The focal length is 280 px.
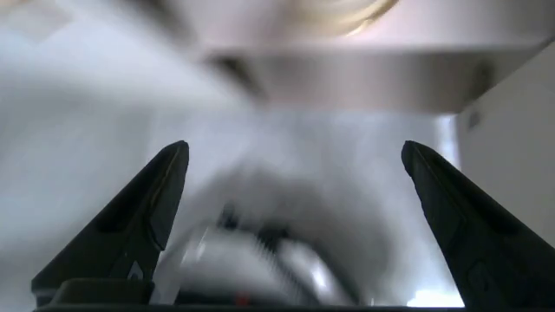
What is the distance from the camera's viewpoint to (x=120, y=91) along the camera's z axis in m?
0.632

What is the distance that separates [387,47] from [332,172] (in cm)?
45.7

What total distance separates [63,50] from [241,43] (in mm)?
286

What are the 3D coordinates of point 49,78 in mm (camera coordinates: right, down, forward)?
(-475, -163, 593)

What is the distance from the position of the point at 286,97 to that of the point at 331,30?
0.329 meters

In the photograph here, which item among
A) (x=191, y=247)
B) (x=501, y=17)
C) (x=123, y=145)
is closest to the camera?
(x=501, y=17)

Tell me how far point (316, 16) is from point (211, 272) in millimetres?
484

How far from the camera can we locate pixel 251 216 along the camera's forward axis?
2.601ft

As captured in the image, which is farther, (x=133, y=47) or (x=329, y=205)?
(x=329, y=205)

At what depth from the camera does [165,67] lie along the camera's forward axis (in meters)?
0.436

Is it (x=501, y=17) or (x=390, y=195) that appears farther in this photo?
(x=390, y=195)

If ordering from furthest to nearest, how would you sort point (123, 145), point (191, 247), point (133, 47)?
1. point (123, 145)
2. point (191, 247)
3. point (133, 47)

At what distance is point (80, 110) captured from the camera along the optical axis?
0.687m

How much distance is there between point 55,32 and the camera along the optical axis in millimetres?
366

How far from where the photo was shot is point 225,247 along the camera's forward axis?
54.3 cm

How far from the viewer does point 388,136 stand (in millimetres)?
698

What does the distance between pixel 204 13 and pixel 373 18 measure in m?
0.216

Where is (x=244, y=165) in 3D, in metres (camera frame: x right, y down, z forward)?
(-0.089, 0.026, 0.810)

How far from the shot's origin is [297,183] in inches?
29.90

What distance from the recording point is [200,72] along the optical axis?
0.436m

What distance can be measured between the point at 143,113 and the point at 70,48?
1.541 ft

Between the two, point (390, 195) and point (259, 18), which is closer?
point (259, 18)

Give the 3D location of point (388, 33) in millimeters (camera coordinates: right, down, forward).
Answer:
(121, -132, 305)
